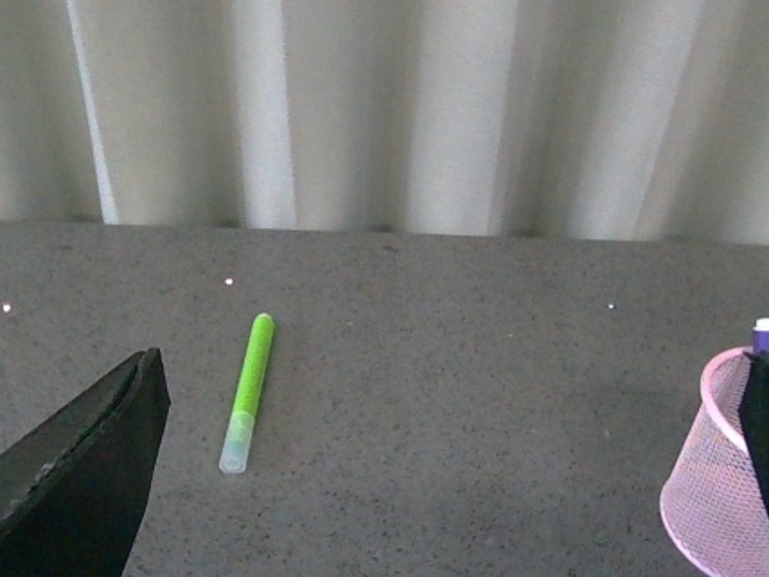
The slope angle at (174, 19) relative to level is 87°.
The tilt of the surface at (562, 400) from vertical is 90°.
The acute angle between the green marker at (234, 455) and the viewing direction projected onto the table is 1°.
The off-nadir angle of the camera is 54°.
